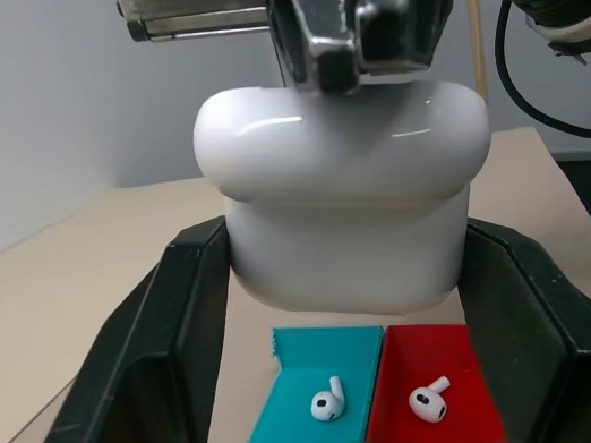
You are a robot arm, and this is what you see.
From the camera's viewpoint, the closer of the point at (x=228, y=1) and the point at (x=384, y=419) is the point at (x=228, y=1).
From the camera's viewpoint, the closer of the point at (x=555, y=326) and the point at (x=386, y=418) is the point at (x=555, y=326).
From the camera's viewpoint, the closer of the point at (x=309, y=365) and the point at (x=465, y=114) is the point at (x=465, y=114).
